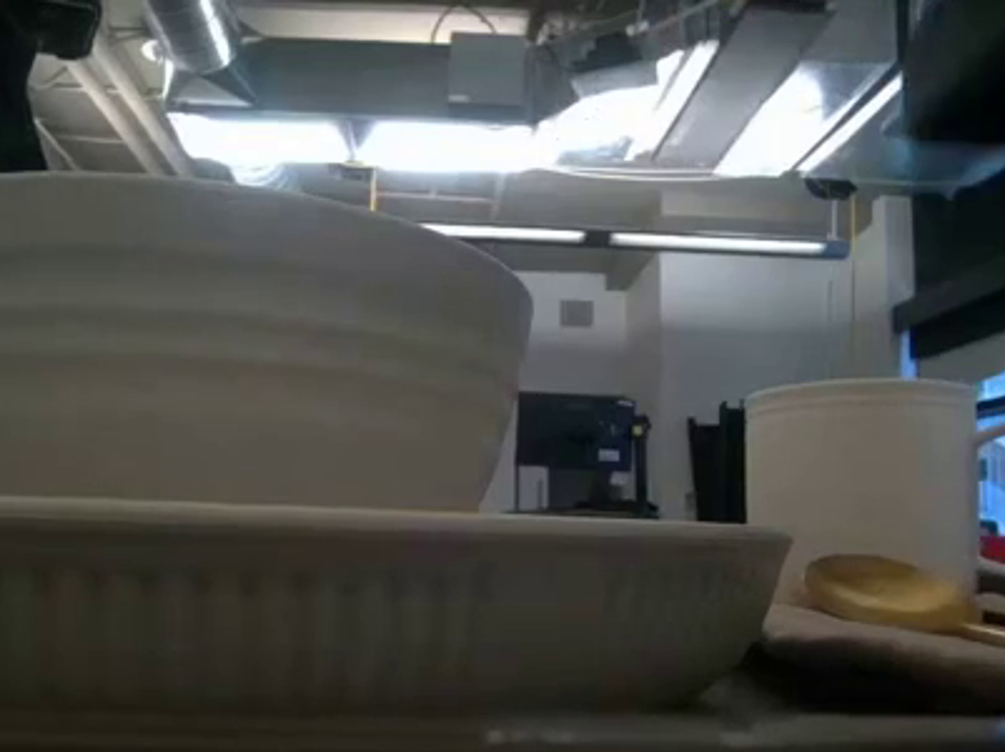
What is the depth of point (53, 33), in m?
0.413
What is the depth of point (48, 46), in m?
0.421
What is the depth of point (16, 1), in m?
0.384
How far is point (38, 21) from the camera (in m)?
0.401
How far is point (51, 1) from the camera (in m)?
0.389
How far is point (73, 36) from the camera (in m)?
0.418
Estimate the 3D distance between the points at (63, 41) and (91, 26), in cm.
1.8
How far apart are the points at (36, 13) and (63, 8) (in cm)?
1.3
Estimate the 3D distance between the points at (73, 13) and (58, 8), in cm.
0.8
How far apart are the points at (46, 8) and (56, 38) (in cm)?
2.4
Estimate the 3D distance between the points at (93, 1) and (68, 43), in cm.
4.1
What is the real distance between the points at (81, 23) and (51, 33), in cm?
1.7
